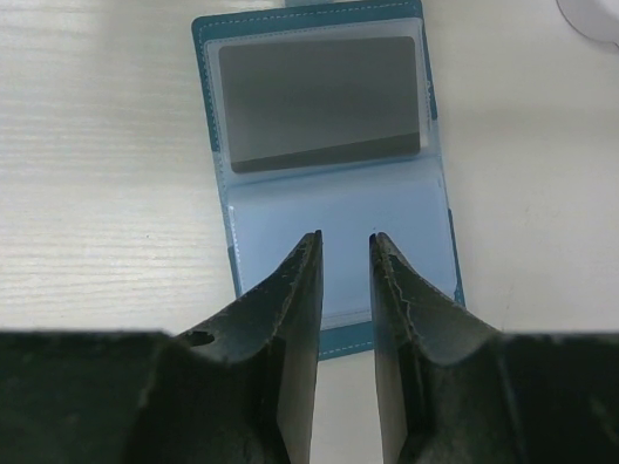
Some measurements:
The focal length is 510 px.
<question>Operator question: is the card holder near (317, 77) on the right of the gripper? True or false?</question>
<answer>false</answer>
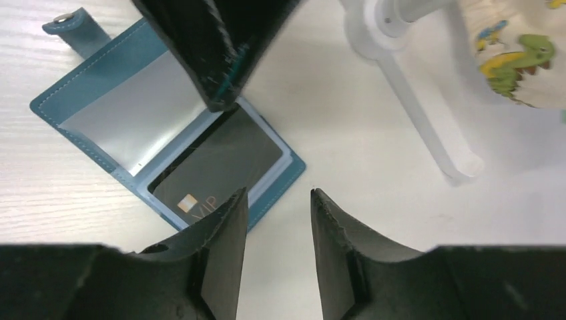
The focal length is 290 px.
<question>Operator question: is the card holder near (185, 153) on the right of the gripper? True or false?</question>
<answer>false</answer>
